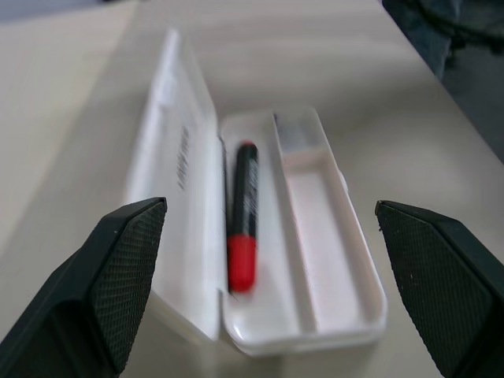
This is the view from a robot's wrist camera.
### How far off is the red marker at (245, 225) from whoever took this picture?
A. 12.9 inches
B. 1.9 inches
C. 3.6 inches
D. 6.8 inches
D

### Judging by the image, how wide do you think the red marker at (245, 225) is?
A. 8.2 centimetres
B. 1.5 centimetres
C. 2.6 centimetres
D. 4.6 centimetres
B

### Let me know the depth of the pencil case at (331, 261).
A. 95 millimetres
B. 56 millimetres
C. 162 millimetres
C

